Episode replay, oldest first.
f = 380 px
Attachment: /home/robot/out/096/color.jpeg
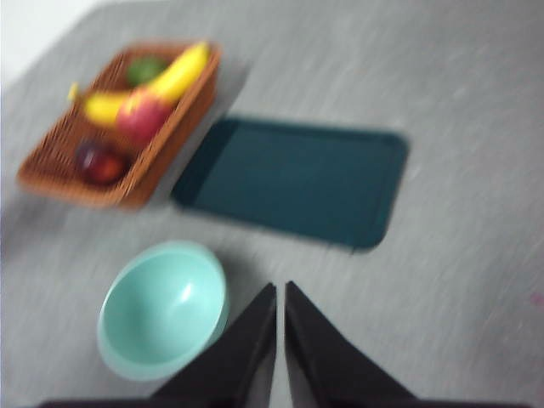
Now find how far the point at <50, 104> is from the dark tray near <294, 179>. 51.6cm
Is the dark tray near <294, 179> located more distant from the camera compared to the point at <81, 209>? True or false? false
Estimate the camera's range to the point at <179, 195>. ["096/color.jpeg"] 48.5cm
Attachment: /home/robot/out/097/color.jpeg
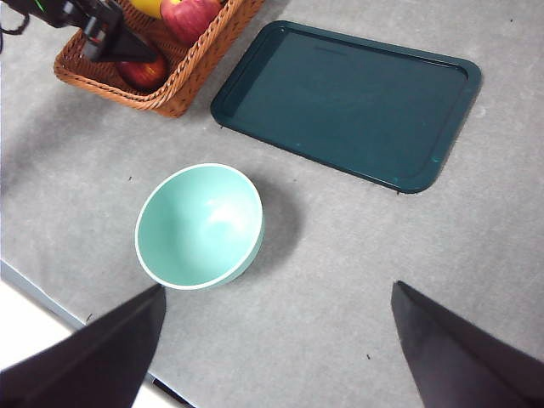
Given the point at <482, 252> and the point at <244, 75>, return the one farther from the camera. the point at <244, 75>
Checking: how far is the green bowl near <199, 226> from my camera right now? 39.9cm
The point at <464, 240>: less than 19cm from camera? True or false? false
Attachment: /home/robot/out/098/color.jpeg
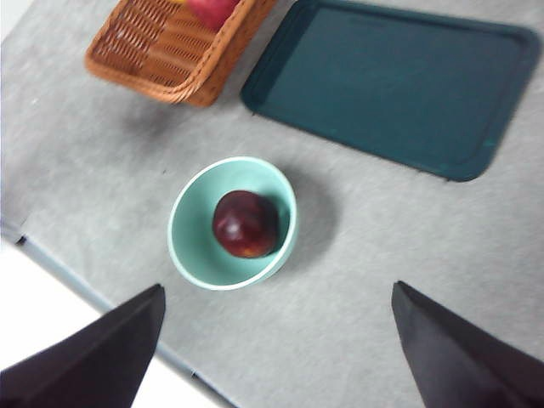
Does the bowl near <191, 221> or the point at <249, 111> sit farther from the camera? the point at <249, 111>
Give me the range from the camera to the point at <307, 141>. 39.4cm
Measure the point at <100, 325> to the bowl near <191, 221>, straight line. 27.9cm
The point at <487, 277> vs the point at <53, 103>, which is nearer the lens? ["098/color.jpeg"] the point at <487, 277>
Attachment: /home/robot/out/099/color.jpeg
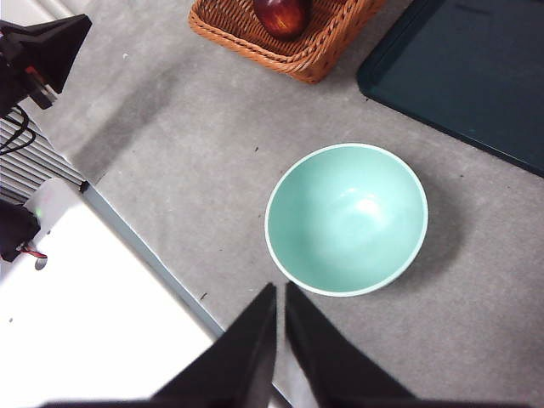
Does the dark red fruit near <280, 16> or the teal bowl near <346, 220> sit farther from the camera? the dark red fruit
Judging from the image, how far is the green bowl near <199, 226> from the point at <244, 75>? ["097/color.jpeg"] 20.0cm
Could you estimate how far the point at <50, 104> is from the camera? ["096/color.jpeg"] 69.5cm
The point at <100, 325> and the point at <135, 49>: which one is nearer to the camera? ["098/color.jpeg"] the point at <100, 325>
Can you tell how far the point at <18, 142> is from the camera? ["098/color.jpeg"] 56.1cm
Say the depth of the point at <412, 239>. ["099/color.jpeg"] 27.5cm
